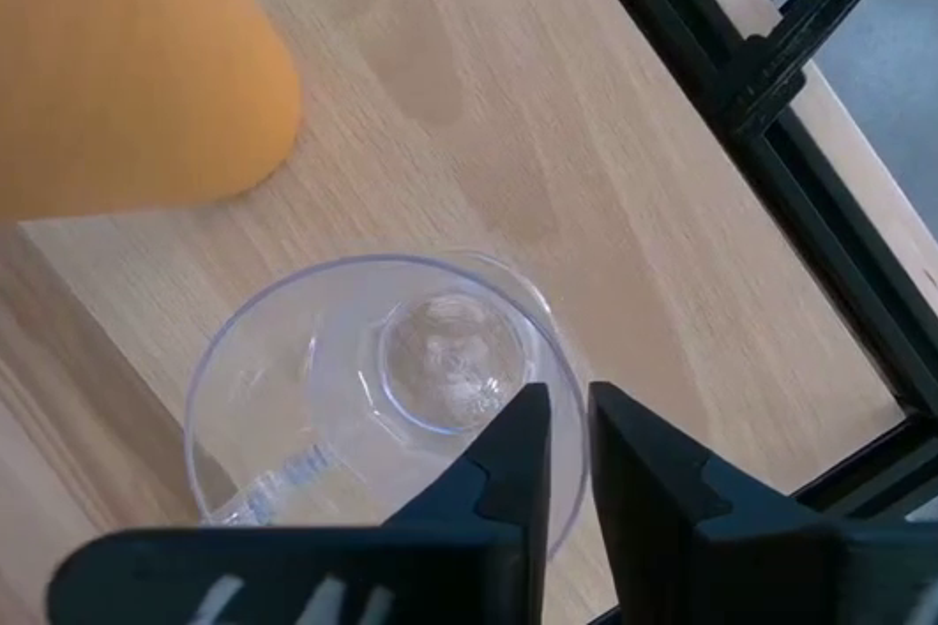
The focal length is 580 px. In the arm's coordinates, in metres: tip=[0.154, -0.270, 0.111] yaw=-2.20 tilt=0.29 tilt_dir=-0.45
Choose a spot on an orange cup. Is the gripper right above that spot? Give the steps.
Orange cup: at (55, 101)
Spot straight below the gripper: (563, 350)
Offset right in the picture ≈ -0.077 m
Offset up in the picture ≈ 0.050 m
Picture right, in the arm's axes = (cos(yaw), sin(yaw)) = (cos(-2.20), sin(-2.20)) = (-0.589, -0.808)
Picture up, in the arm's axes = (-sin(yaw), cos(yaw)) = (0.808, -0.589)
Move = offset right × picture right + offset up × picture up = -0.077 × (-0.589, -0.808) + 0.050 × (0.808, -0.589) = (0.086, 0.033) m
New position = tip + move = (0.154, -0.270) + (0.086, 0.033) = (0.240, -0.237) m
Length of the move = √(0.086² + 0.033²) = 0.092 m
Lined up (within 0.02 m)? 0.092 ≥ 0.02, so no
